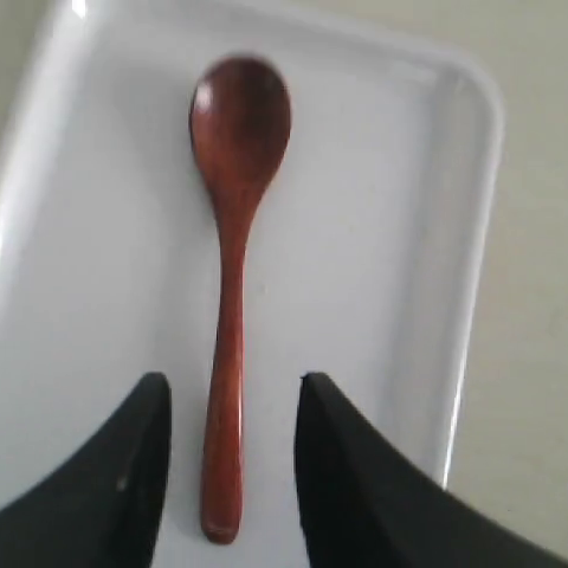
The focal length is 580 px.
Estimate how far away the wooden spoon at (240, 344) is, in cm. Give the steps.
True size ≈ 17.7 cm
Endpoints: (240, 57), (240, 517)
Apparent size = 517 − 57 = 460 px
Distance from the camera = focal length × true size ÷ apparent size = 580 × 17.7 ÷ 460 = 22.3 cm
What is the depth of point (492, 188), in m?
0.25
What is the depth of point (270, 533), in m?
0.22
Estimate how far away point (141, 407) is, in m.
0.10
